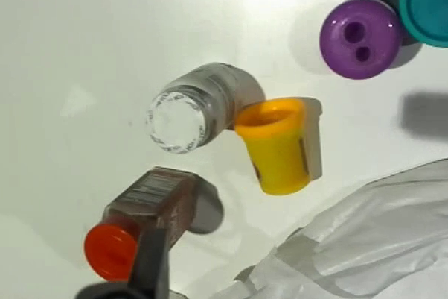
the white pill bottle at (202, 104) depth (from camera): 31.9cm
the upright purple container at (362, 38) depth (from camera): 31.0cm
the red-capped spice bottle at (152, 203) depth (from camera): 37.2cm
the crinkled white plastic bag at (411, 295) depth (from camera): 41.1cm
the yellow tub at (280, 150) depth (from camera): 35.8cm
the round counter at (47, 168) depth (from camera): 48.6cm
